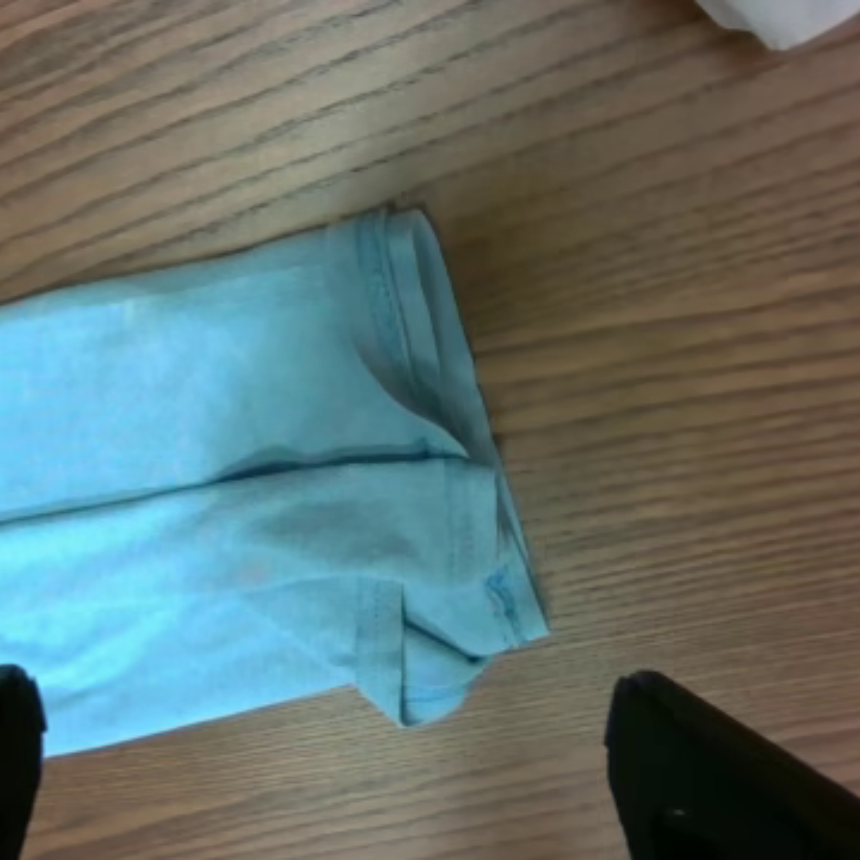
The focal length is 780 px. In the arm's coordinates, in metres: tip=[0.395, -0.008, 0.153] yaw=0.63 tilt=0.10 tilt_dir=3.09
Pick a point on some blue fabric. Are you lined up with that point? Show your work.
Blue fabric: pixel (142, 488)
Spot straight below the gripper: (365, 359)
Error right in the picture ≈ -0.076 m
Error up in the picture ≈ -0.050 m
Picture right, in the arm's axes = (cos(yaw), sin(yaw)) = (cos(0.63), sin(0.63)) = (0.808, 0.589)
Picture up, in the arm's axes = (-sin(yaw), cos(yaw)) = (-0.589, 0.808)
Move = error right × picture right + error up × picture up = -0.076 × (0.808, 0.589) + (-0.050) × (-0.589, 0.808) = (-0.032, -0.085) m
Goal = tip + move = (0.395, -0.008) + (-0.032, -0.085) = (0.363, -0.093) m
Length of the move = √((-0.032)² + (-0.085)²) = 0.091 m
Lined up (within 0.02 m)? 0.091 ≥ 0.02, so no
